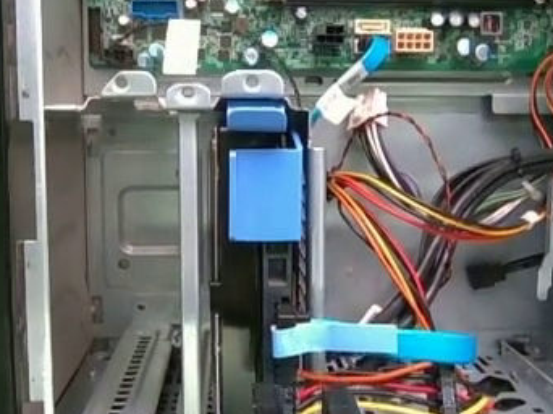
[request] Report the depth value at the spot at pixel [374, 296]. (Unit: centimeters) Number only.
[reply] 34.7
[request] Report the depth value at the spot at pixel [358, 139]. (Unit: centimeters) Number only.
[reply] 32.5
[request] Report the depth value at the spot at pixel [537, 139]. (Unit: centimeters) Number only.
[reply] 34.0
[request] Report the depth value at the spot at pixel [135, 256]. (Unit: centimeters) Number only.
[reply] 33.6
